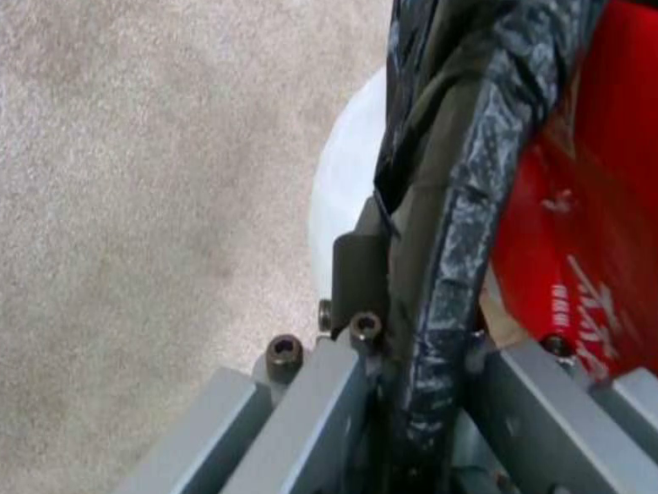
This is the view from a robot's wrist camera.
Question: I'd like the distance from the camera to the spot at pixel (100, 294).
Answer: The camera is 404 mm from the spot at pixel (100, 294).

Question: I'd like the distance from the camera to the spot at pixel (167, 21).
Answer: The camera is 436 mm from the spot at pixel (167, 21).

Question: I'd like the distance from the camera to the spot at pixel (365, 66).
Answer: The camera is 592 mm from the spot at pixel (365, 66).

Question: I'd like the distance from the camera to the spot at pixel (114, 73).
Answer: The camera is 411 mm from the spot at pixel (114, 73).

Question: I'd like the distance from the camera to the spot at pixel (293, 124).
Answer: The camera is 523 mm from the spot at pixel (293, 124).

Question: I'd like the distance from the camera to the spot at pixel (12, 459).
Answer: The camera is 365 mm from the spot at pixel (12, 459).

